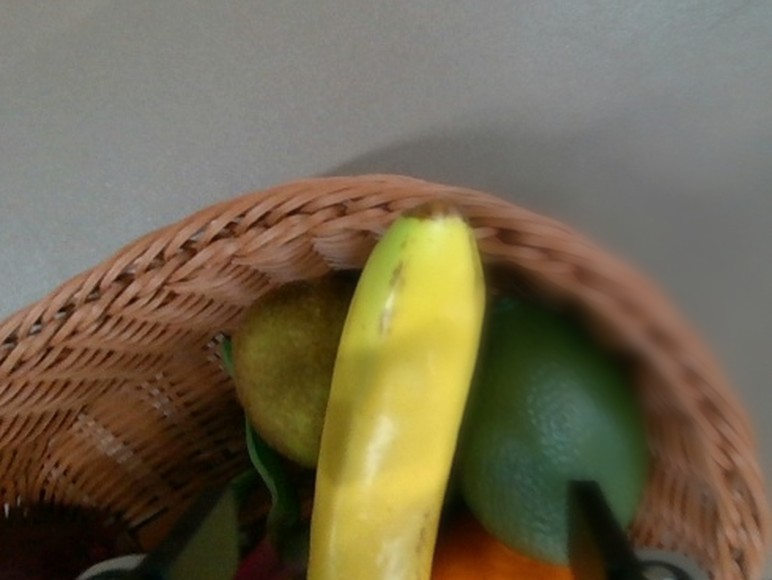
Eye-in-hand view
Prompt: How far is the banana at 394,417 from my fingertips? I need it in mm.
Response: about 24 mm

